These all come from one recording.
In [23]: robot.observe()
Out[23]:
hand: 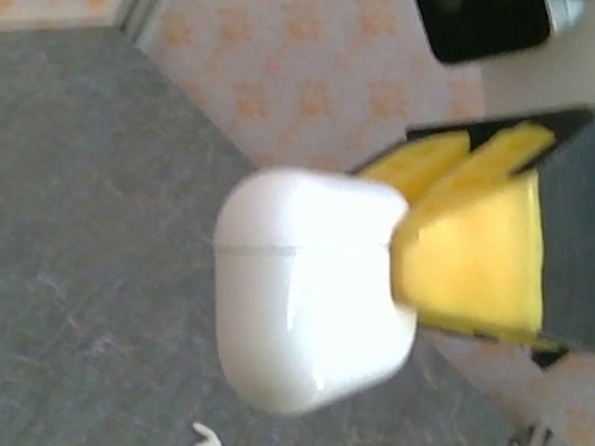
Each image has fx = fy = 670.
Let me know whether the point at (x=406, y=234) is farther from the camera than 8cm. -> Yes
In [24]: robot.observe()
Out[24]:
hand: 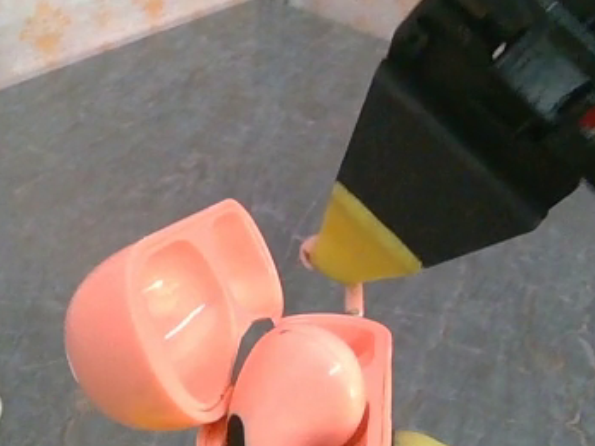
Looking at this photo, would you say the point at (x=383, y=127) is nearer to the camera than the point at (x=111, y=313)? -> No
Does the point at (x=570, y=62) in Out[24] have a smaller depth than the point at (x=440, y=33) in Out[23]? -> Yes
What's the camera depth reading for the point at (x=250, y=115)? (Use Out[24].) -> Approximately 63.1cm
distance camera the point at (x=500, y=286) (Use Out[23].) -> Approximately 14.2cm
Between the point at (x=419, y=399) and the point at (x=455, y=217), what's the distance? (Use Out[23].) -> Approximately 59.4cm
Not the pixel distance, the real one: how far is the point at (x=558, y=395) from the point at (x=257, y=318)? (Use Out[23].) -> Approximately 75.3cm
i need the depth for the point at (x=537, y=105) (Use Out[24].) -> Approximately 15.1cm
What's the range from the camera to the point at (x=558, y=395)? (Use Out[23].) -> Approximately 77.7cm
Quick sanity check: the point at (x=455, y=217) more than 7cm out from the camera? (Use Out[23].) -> Yes
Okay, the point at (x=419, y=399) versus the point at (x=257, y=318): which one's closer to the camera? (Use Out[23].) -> The point at (x=257, y=318)
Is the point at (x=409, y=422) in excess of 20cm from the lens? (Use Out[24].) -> Yes
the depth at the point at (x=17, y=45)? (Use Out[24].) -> Approximately 64.4cm
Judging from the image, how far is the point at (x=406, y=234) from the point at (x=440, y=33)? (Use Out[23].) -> Approximately 10.0cm
